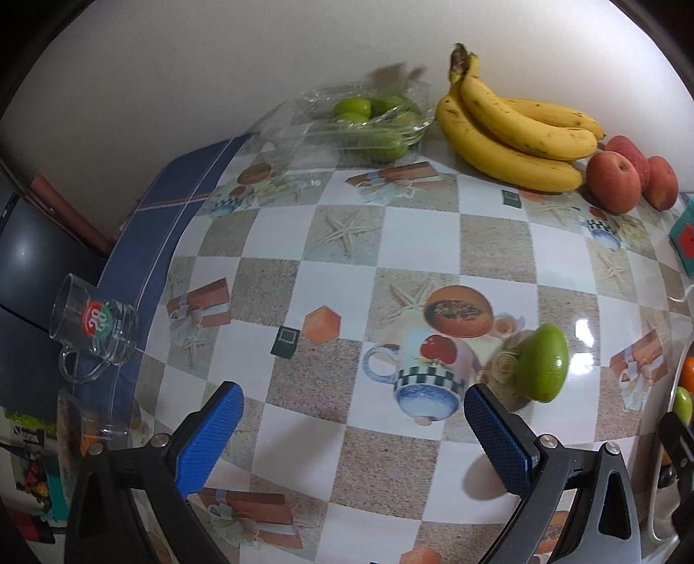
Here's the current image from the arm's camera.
Input: Given point (365,212) and point (486,234), return the one closer to the camera.
Output: point (486,234)
Input: Can you tell how far point (319,100) is from the camera? In cm, please. Leave out the unit.
Output: 28.7
Input: depth of point (387,368)
In cm, please. Leave out the unit.
Output: 18.3
Input: the camera and point (165,302) less than 60 cm apart?
Output: yes
Input: What's the z-distance of point (257,303) from the camera? In cm, please. Leave out the unit.
Output: 22.5
